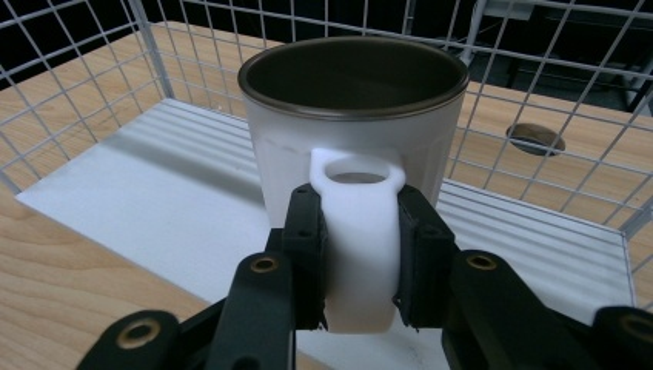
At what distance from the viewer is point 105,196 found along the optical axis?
240mm

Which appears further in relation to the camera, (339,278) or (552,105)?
(552,105)

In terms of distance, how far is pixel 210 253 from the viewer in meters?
0.205

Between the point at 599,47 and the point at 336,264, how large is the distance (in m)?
1.783

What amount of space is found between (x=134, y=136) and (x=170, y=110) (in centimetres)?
4.4

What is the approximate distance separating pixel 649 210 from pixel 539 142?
11.9 cm

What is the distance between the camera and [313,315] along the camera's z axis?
2.93 inches

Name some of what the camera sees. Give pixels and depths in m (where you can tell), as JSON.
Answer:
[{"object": "white handle", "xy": [358, 248], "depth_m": 0.075}, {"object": "tabletop", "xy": [533, 139]}]

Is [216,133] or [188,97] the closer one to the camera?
[216,133]

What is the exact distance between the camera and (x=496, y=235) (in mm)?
211

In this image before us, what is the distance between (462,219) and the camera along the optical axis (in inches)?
8.68

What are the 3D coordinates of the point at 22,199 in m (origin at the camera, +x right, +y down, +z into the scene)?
(-0.219, 0.011, 0.240)

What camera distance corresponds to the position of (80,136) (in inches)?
12.43

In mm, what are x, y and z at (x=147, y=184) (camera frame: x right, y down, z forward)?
(-133, 0, 248)

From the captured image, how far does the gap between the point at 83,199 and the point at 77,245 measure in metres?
0.033

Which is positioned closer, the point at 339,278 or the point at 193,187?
the point at 339,278

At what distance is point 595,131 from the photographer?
12.24 inches

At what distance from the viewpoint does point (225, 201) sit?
0.234m
